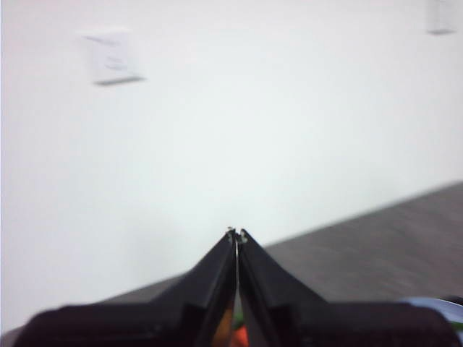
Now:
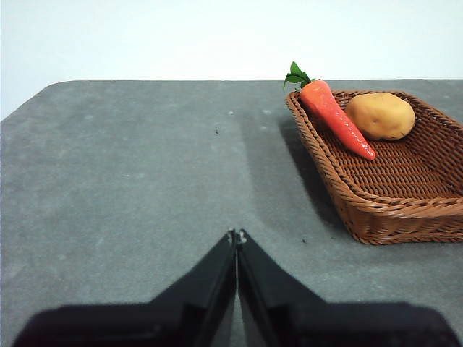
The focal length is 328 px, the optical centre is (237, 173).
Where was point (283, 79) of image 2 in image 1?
hidden
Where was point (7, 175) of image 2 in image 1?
out of view
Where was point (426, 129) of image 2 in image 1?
out of view
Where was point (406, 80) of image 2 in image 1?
[312, 236]
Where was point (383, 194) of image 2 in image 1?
out of view
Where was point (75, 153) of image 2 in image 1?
out of view
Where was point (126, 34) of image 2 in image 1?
[57, 279]
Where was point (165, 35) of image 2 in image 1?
[95, 268]
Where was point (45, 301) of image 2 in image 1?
out of view
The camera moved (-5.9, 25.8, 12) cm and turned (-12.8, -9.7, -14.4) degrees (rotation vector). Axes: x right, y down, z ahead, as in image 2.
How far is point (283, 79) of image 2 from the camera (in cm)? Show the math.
Same point in image 1: hidden, so can't triangulate
Estimated depth: about 75.7 cm
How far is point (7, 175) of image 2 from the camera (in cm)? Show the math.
Same point in image 1: out of view, so can't triangulate
Estimated depth: about 38.3 cm
